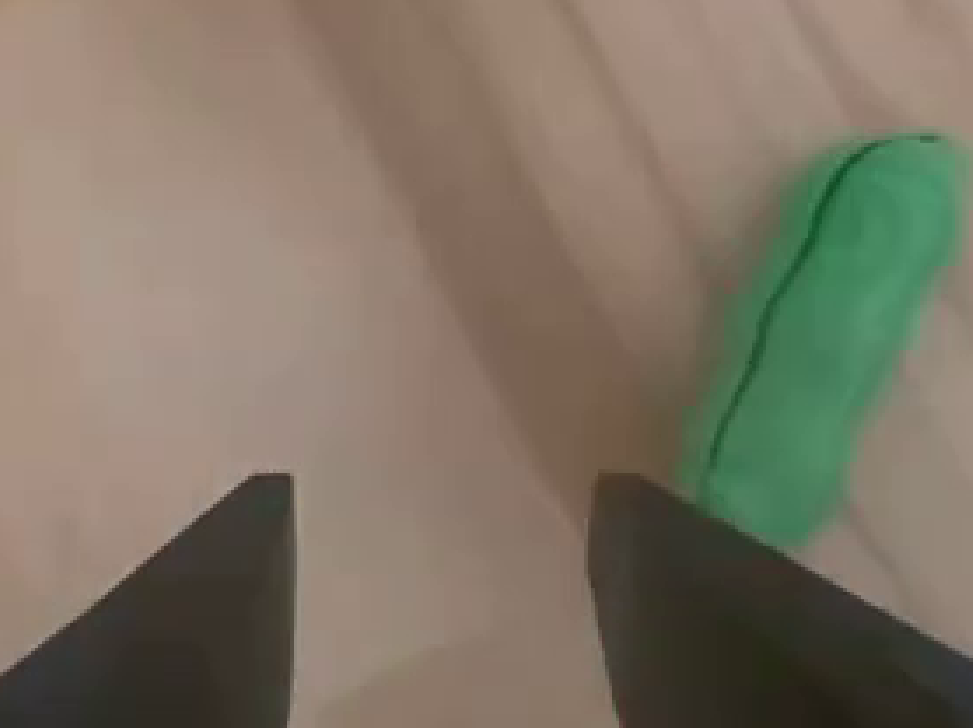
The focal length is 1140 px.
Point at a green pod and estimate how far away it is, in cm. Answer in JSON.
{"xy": [831, 306], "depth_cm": 20.2}
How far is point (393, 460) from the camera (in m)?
0.24
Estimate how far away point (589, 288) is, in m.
0.23
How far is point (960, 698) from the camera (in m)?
0.06
